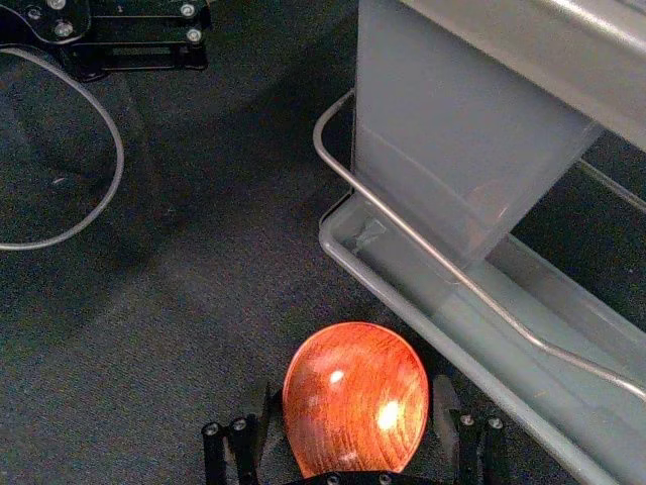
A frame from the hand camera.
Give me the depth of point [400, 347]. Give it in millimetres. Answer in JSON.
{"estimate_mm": 175}

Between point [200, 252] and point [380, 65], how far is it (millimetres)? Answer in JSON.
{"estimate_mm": 142}

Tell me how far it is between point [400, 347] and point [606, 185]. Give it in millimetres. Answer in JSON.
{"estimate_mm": 149}

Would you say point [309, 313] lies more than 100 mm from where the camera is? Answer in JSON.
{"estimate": true}

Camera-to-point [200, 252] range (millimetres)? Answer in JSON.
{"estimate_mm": 217}

